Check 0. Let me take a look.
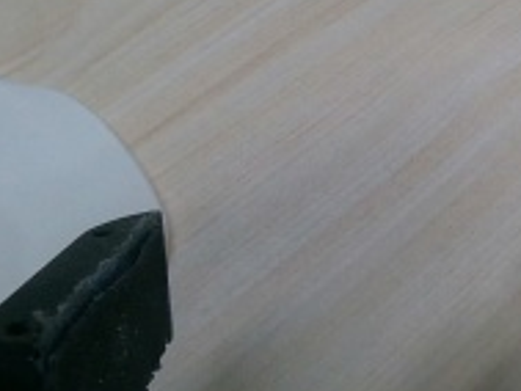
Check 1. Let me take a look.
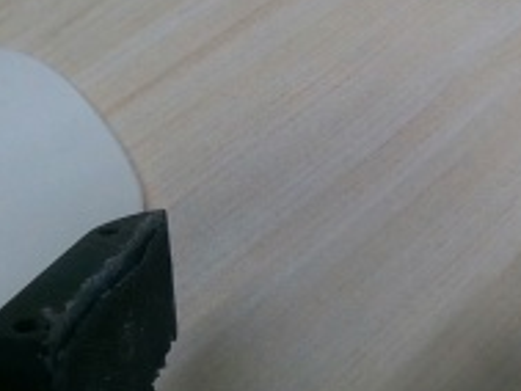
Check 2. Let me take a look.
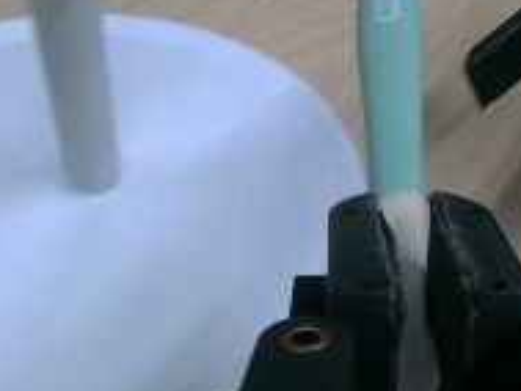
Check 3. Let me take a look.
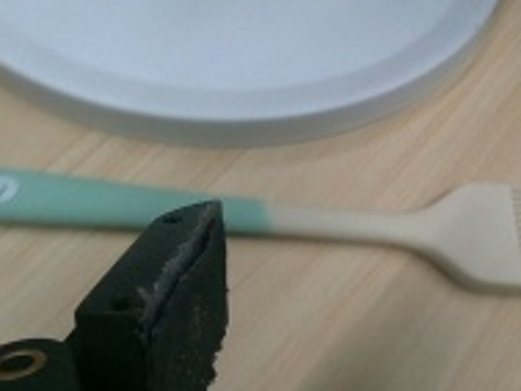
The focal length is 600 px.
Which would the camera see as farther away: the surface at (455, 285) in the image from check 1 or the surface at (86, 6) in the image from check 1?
the surface at (86, 6) in the image from check 1
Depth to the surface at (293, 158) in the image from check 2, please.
25.3 centimeters
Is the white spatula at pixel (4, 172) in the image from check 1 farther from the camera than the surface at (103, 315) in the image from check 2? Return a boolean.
false
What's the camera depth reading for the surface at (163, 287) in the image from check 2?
20.8 centimeters
